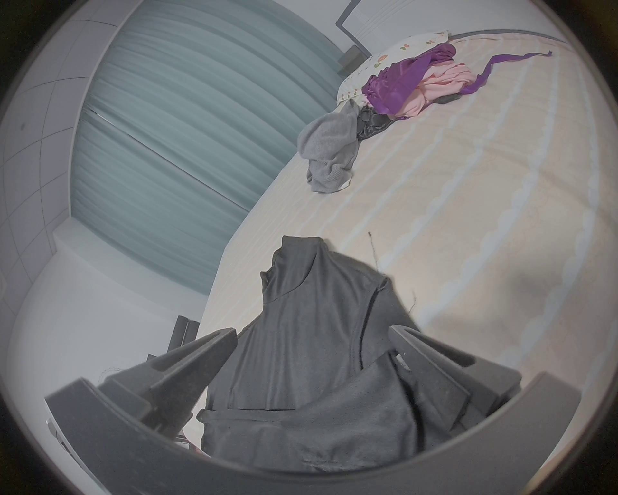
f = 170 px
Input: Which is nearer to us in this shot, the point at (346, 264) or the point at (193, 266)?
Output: Of the point at (193, 266) and the point at (346, 264), the one nearer the lens is the point at (346, 264).
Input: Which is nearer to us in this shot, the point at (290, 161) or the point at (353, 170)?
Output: Of the point at (353, 170) and the point at (290, 161), the one nearer the lens is the point at (353, 170).
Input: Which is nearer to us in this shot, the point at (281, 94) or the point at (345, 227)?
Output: Of the point at (345, 227) and the point at (281, 94), the one nearer the lens is the point at (345, 227).
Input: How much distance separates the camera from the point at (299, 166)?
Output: The picture puts the point at (299, 166) at a depth of 75.2 cm.
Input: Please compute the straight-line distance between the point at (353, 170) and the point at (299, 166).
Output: The Euclidean distance from the point at (353, 170) to the point at (299, 166) measures 48.5 cm.
